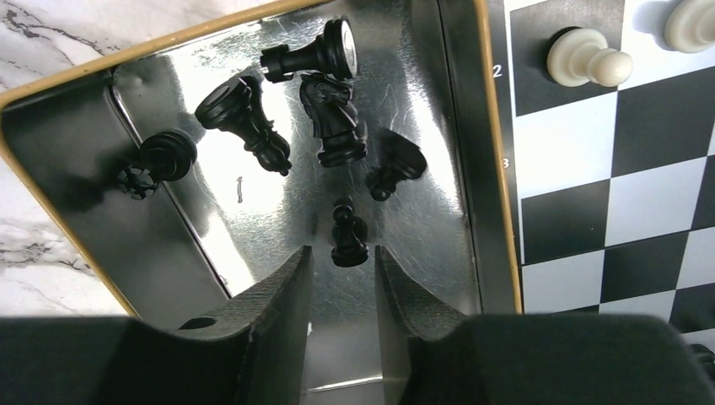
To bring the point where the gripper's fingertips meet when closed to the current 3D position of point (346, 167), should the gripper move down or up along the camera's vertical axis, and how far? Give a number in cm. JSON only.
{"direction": "up", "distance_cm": 3.4}

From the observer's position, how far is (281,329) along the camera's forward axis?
0.276ft

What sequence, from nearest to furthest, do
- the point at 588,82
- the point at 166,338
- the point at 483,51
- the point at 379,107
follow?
1. the point at 166,338
2. the point at 483,51
3. the point at 588,82
4. the point at 379,107

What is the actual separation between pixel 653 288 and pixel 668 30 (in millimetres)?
107

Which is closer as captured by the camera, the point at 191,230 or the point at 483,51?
the point at 483,51

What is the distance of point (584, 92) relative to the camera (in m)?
0.113

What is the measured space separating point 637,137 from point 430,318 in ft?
0.333

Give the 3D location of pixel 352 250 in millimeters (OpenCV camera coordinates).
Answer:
(-4, 17, 144)

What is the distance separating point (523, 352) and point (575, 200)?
12.1 cm

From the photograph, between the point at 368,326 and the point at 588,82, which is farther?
the point at 368,326

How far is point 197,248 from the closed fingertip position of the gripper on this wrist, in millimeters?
64

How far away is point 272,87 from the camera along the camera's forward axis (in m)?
0.125

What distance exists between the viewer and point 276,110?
5.09 inches

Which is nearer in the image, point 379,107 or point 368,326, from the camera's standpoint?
point 379,107

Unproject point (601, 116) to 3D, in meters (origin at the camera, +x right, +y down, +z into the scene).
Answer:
(0.078, -0.029, 0.117)

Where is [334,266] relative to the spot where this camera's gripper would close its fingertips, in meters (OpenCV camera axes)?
(-0.005, 0.008, 0.016)

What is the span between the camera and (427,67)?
0.122 metres

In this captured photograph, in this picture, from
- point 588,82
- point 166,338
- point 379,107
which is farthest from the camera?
point 379,107

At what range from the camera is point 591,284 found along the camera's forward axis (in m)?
0.155

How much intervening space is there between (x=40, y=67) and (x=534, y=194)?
178 millimetres

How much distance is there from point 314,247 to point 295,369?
63mm

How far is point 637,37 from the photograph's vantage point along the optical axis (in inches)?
4.14

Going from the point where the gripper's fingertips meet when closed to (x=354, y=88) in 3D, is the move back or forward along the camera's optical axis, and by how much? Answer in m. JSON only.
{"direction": "back", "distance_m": 0.023}

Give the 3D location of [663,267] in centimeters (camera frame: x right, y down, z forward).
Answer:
(12.6, 2.5, 15.0)

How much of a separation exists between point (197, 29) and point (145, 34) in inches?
2.45

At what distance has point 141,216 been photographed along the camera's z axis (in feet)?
0.417

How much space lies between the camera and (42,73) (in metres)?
0.124
